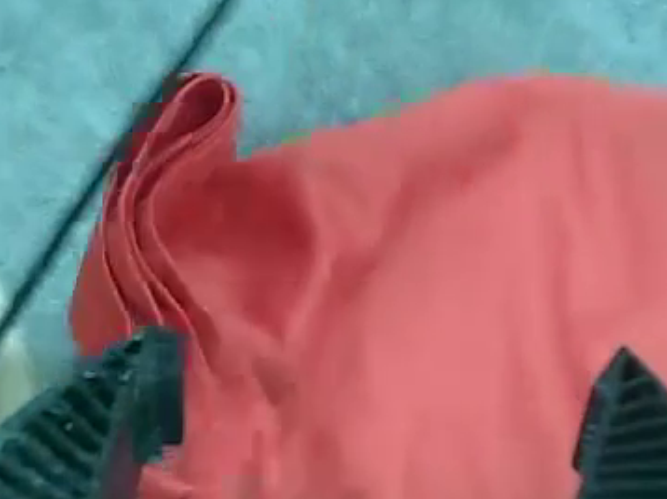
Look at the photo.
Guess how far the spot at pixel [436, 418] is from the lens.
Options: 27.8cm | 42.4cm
27.8cm
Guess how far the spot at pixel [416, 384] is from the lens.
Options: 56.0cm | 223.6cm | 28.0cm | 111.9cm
28.0cm
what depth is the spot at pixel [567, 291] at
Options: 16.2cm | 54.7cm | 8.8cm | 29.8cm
29.8cm
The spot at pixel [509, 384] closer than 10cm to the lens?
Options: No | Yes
No
